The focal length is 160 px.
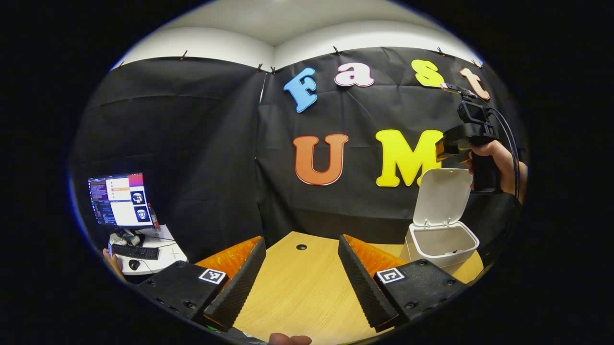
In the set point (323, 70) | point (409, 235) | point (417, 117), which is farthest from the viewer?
point (323, 70)

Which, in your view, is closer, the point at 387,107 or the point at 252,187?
the point at 387,107

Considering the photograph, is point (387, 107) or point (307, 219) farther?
point (307, 219)

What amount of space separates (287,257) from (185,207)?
0.566m

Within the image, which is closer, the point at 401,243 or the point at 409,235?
the point at 409,235

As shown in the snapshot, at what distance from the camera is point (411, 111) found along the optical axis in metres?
0.593

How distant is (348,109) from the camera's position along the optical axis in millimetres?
768

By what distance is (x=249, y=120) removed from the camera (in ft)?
2.915

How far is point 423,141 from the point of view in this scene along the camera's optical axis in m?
0.570

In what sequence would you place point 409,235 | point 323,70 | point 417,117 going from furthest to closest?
point 323,70, point 417,117, point 409,235

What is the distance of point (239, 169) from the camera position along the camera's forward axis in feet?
2.732

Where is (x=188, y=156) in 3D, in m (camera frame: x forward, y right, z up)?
(0.605, -0.605, 0.100)

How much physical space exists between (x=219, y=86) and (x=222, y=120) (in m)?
0.298

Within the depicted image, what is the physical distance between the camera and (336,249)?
60.8 centimetres

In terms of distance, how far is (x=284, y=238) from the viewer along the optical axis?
2.317 feet

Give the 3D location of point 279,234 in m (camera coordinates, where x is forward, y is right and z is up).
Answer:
(0.928, -0.178, -0.454)

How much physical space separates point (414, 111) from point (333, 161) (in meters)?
0.558

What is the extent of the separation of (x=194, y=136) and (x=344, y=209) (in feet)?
2.978

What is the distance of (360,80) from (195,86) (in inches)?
39.17

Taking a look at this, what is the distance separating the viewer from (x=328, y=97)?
80.9cm

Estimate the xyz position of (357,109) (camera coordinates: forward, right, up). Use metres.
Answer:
(0.742, 0.281, 0.410)

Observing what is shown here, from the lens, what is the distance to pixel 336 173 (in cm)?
78.4

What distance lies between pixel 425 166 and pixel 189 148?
1.184 m
